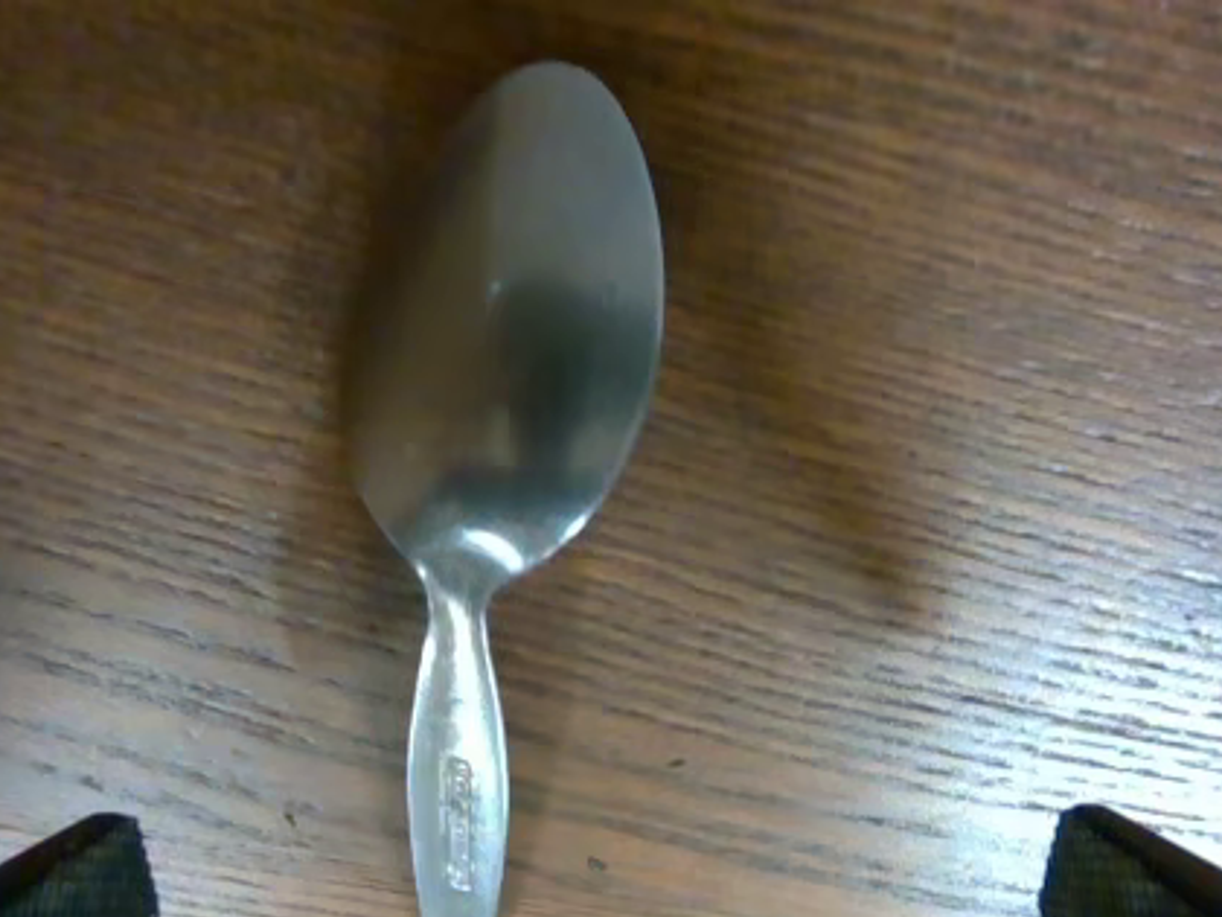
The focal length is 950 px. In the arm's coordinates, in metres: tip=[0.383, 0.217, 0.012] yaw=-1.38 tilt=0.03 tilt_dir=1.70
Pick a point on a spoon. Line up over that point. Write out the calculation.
Spoon: at (507, 353)
Where the gripper would land: (602, 727)
Error right in the image ~ -0.009 m
Error up in the image ~ 0.050 m
Image right, in the arm's axes = (cos(yaw), sin(yaw)) = (cos(-1.38), sin(-1.38)) = (0.190, -0.982)
Image up, in the arm's axes = (-sin(yaw), cos(yaw)) = (0.982, 0.190)
Move = error right * image right + error up * image up = -0.009 * (0.190, -0.982) + 0.050 * (0.982, 0.190) = (0.047, 0.018) m
New position = tip + move = (0.383, 0.217) + (0.047, 0.018) = (0.430, 0.235) m
Length of the move = sqrt(0.047**2 + 0.018**2) = 0.050 m
Lined up before moving (within 0.02 m)? 0.050 >= 0.02, so no
